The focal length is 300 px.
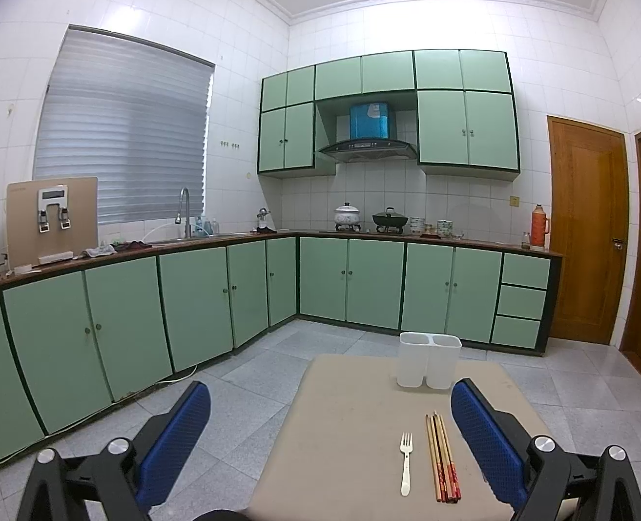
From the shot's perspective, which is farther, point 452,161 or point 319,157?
point 319,157

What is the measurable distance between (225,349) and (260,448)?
0.901m

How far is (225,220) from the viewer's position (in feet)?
8.270

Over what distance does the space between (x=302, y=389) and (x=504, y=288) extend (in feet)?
5.809

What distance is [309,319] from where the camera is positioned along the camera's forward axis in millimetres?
2667

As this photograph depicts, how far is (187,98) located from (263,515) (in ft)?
8.434

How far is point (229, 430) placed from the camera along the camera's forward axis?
1130 millimetres

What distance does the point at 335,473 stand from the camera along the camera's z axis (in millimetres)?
399

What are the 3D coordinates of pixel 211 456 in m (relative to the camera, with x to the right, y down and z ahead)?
(-0.447, 0.763, 0.945)

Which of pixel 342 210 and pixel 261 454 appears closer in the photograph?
pixel 261 454

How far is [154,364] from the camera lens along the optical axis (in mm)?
1371

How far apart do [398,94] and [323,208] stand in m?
1.352

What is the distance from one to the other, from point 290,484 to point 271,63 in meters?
3.516

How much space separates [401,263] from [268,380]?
1.258 m

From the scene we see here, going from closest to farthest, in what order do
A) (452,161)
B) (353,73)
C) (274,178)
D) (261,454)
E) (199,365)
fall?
(261,454), (199,365), (452,161), (353,73), (274,178)

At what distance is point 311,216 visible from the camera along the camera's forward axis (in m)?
3.089

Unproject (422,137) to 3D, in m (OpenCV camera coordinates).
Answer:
(0.756, -0.952, 2.060)

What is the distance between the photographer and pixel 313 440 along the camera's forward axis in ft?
1.585

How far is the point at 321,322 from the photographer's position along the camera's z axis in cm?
260.3

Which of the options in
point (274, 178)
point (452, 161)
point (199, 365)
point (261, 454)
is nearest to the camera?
point (261, 454)

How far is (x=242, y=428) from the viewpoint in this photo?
3.777ft

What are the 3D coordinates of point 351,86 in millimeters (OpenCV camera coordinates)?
(251, -1511, 2258)
